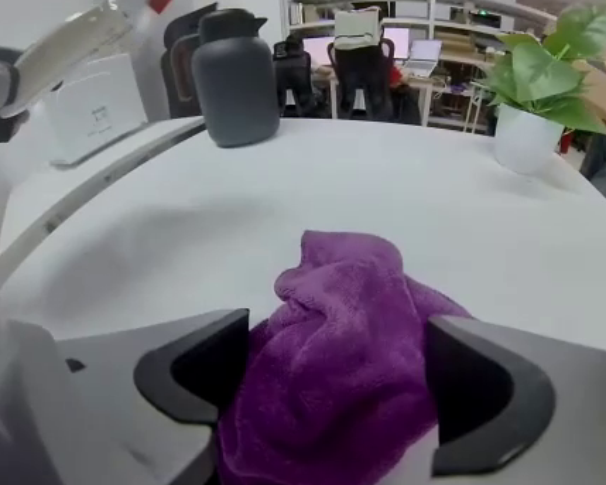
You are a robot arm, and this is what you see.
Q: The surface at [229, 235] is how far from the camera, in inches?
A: Maybe 7.2 inches.
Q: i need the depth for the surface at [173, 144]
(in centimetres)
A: Looks like 48.9 centimetres.
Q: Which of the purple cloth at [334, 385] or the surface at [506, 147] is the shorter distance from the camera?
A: The purple cloth at [334, 385] is nearer the lens.
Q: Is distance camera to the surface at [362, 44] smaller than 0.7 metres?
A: nope
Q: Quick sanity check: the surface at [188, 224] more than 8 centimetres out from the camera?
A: yep
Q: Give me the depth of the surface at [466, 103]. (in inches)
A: Approximately 83.4 inches.
